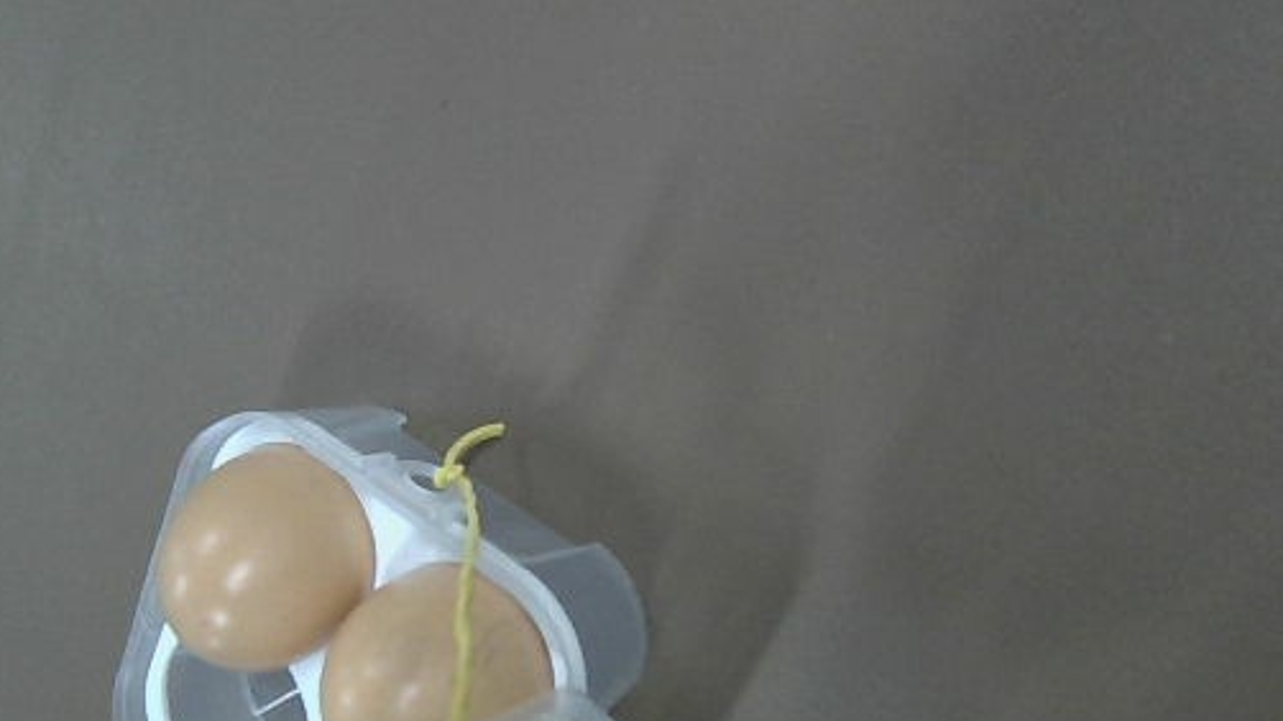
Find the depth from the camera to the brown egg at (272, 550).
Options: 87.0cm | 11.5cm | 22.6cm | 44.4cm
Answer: 22.6cm
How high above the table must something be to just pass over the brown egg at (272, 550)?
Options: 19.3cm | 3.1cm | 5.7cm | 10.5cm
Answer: 5.7cm
